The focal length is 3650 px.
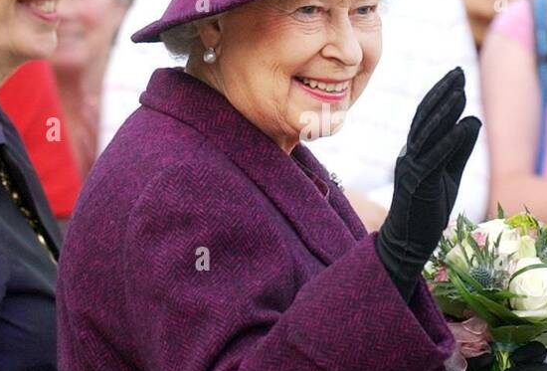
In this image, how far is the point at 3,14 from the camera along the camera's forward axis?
23.0 ft

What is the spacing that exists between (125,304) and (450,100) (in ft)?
1.95

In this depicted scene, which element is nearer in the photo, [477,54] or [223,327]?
[223,327]

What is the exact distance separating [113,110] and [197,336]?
4.17m

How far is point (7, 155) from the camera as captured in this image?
6.80 metres

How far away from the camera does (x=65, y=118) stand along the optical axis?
10.1m

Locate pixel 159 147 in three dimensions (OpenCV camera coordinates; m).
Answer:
(-0.16, -0.05, 5.27)

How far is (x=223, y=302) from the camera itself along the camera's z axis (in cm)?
498

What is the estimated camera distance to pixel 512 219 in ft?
20.8

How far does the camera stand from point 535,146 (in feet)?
31.1

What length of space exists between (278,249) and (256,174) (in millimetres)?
205

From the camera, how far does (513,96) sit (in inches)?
372

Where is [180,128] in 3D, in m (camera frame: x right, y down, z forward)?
(-0.14, -0.08, 5.38)

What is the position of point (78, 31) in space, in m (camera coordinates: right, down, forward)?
(-0.57, -0.45, 10.62)

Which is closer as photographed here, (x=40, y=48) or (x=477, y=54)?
(x=40, y=48)

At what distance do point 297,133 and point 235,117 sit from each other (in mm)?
116

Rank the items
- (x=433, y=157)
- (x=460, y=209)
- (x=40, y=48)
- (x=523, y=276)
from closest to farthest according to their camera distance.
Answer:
(x=433, y=157) → (x=523, y=276) → (x=40, y=48) → (x=460, y=209)

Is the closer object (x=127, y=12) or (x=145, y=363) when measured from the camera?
(x=145, y=363)

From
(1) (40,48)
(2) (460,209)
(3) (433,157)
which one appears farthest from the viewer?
(2) (460,209)

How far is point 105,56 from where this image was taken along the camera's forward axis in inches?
421

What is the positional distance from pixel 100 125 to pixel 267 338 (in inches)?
190

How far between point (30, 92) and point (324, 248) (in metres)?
3.33

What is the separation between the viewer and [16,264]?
654 cm
